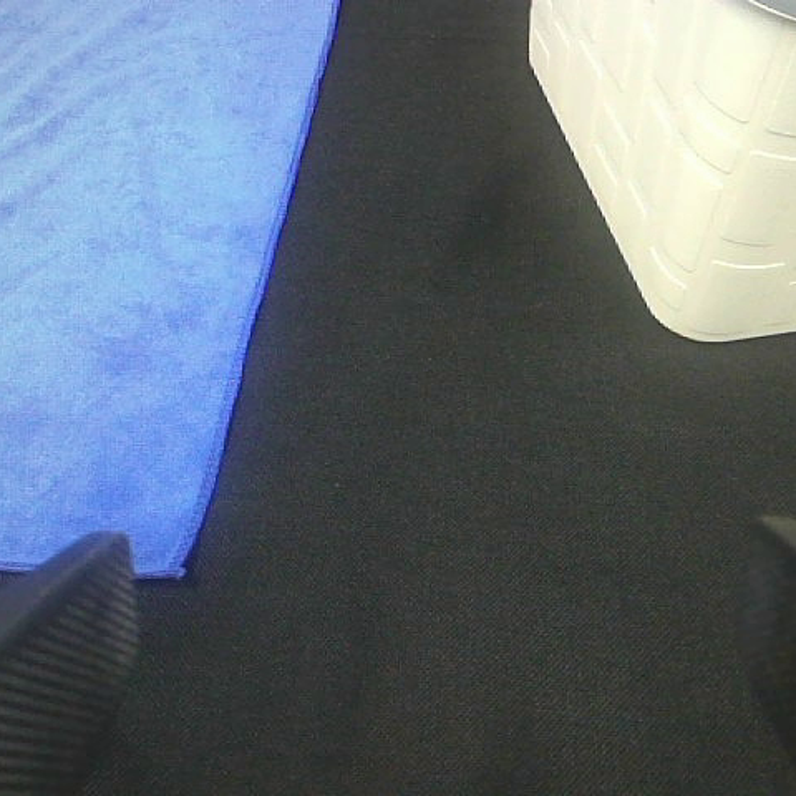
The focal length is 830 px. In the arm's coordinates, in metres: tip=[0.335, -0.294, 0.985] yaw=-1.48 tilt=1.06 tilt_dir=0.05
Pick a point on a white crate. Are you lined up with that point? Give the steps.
White crate: at (762, 201)
Spot straight below the gripper: below the image
Gap right in the image ≈ 0.150 m
Gap up in the image ≈ 0.223 m
Image right, in the arm's axes = (cos(yaw), sin(yaw)) = (cos(-1.48), sin(-1.48)) = (0.091, -0.996)
Image up, in the arm's axes = (-sin(yaw), cos(yaw)) = (0.996, 0.091)
Move = gap right · image right + gap up · image up = 0.150 · (0.091, -0.996) + 0.223 · (0.996, 0.091) = (0.236, -0.129) m
Target = tip + move = (0.335, -0.294) + (0.236, -0.129) = (0.571, -0.423) m
Distance to move = √(0.236² + (-0.129)²) = 0.269 m
Lined up (within 0.02 m)? 0.269 ≥ 0.02, so no
